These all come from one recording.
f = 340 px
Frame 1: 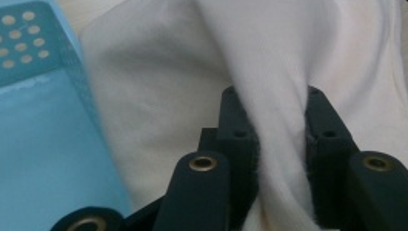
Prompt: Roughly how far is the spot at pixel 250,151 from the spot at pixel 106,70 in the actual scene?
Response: Straight line: 9.4 cm.

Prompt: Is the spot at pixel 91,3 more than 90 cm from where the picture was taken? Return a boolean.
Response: False

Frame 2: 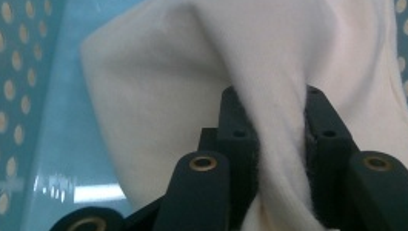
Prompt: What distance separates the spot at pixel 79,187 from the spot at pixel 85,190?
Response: Just about 0.4 cm.

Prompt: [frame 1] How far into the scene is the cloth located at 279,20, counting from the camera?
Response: Depth: 11.1 cm.

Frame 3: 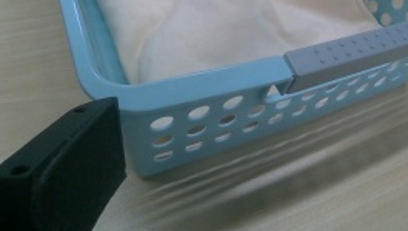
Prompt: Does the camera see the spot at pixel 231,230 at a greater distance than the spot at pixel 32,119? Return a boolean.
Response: False

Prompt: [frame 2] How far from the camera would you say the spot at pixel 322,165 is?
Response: The camera is 7.6 cm from the spot at pixel 322,165.

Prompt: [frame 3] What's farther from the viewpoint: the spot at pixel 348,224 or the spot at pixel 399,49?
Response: Farther: the spot at pixel 348,224

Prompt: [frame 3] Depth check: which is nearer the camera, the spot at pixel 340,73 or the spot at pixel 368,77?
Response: Looks like the spot at pixel 340,73.

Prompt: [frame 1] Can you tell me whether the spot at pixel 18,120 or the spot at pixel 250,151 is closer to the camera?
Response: The closer one is the spot at pixel 250,151.

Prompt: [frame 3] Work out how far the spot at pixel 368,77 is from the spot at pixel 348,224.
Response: About 7.9 cm.

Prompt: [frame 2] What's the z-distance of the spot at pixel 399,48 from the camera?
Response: 17.6 cm, roughly.

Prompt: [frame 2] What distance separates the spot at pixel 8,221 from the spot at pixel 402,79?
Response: It comes to 20.5 cm.

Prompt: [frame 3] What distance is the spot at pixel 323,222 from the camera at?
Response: Its depth is about 17.1 cm.

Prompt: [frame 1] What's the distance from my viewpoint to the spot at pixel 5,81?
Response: The spot at pixel 5,81 sits about 33.1 cm away.

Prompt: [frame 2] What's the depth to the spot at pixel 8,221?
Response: Roughly 15.5 cm from the viewpoint.

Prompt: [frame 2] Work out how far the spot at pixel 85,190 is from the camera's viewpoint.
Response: Roughly 17.5 cm.

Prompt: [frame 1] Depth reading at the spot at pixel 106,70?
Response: About 15.1 cm from the camera.

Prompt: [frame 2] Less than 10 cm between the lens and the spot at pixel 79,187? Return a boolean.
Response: False

